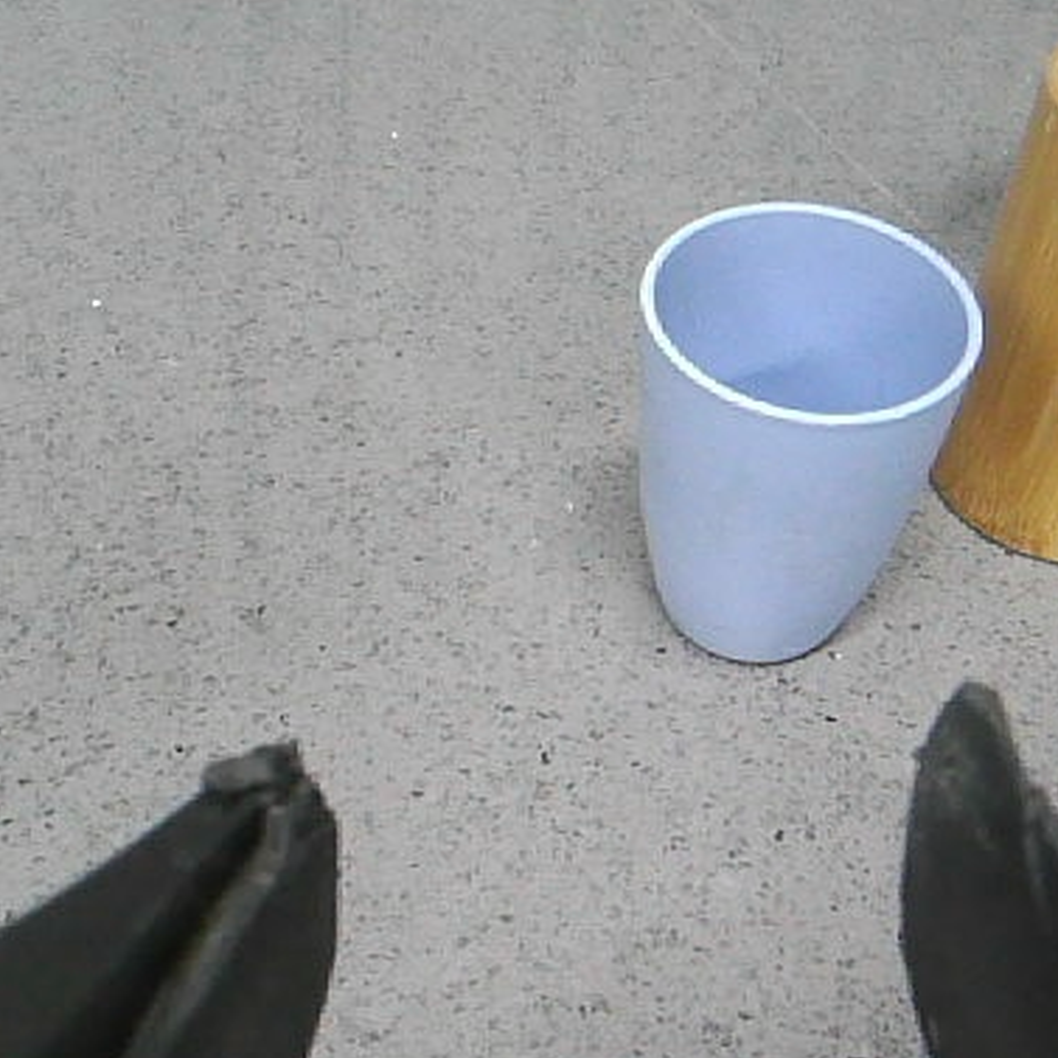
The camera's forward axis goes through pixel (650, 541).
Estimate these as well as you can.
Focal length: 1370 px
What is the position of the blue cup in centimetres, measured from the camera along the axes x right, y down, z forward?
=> (3.0, -1.6, 30.0)
